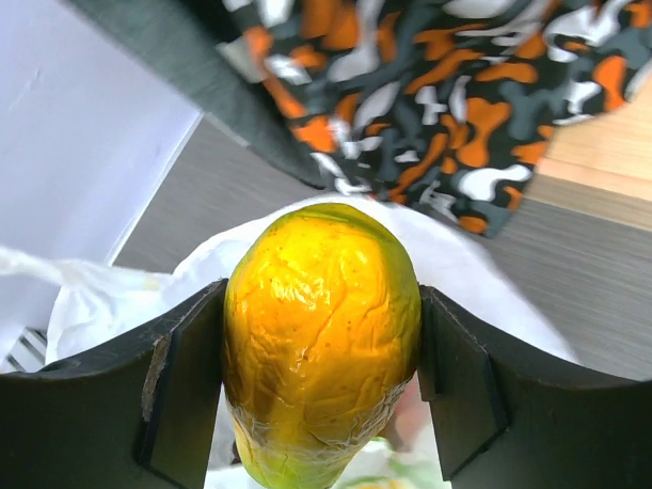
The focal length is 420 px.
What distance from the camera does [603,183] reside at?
330 mm

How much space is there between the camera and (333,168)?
233mm

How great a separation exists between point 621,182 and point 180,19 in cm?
34.8

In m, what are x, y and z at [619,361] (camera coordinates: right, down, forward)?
(0.235, 0.094, 0.326)

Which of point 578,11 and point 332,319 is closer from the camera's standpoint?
point 332,319

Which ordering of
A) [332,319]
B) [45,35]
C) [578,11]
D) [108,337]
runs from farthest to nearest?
[45,35], [578,11], [108,337], [332,319]

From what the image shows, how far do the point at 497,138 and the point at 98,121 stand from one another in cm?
50.6

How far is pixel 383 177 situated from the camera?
0.339 meters

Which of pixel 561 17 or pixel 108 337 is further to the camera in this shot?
pixel 561 17

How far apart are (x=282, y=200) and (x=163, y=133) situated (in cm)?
27.0

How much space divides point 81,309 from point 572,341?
0.363m

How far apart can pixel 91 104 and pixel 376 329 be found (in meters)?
0.590

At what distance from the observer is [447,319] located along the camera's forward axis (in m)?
0.109

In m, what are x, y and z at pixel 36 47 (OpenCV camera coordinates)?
(-0.333, -0.227, 0.484)

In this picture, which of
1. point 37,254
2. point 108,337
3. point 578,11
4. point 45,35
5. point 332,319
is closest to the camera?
point 332,319

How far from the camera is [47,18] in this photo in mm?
483

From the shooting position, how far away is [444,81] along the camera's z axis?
340mm

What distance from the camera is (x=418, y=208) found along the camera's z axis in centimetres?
39.0

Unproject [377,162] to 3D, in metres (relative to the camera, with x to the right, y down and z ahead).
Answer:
(0.040, -0.063, 0.324)

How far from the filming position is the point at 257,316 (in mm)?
104

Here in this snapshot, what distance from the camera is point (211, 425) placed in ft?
0.378

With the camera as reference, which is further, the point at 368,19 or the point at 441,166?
the point at 441,166

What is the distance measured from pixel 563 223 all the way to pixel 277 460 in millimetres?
358
